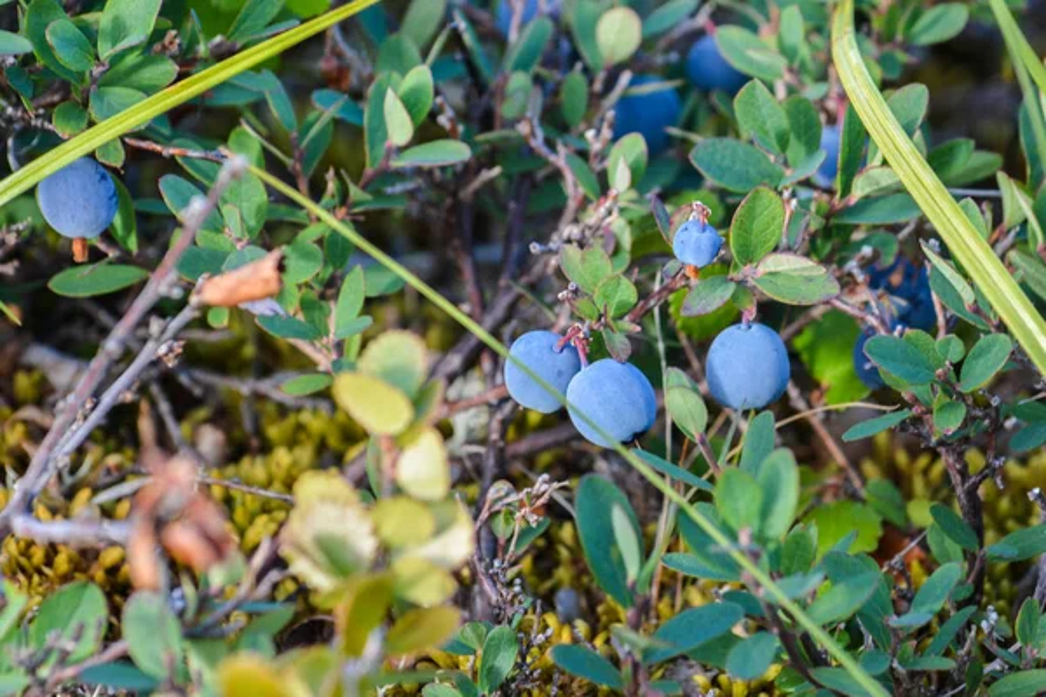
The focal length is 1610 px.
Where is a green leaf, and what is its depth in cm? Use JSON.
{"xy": [604, 535], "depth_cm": 14.7}
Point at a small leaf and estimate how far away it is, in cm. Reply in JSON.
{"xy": [95, 279], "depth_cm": 19.2}
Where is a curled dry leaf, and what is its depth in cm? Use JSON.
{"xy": [175, 525], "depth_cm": 13.1}
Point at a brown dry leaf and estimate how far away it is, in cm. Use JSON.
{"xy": [244, 283], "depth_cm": 13.9}
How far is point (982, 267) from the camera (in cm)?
16.6
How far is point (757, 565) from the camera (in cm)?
14.3
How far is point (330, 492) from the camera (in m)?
0.13
